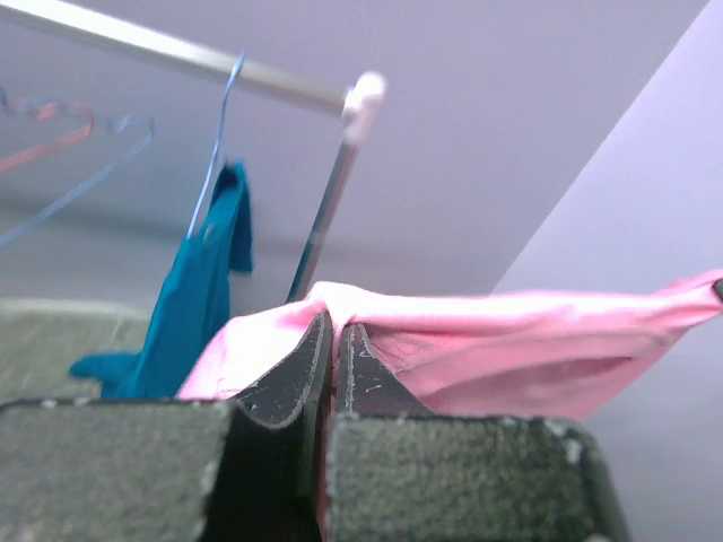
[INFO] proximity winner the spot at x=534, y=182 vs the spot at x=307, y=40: the spot at x=307, y=40
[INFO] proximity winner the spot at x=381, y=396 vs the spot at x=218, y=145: the spot at x=381, y=396
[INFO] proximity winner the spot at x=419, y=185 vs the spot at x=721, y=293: the spot at x=721, y=293
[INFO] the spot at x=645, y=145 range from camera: 77.3 cm
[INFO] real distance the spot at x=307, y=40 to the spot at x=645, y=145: 60.8 cm
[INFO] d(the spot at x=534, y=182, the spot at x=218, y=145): 60.1 cm
